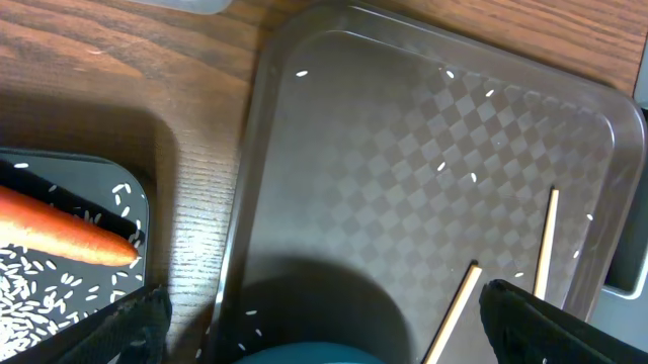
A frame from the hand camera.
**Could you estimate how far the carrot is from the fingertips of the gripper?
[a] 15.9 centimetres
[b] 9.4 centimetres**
a

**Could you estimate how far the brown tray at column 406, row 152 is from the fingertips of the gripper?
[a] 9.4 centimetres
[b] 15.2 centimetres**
b

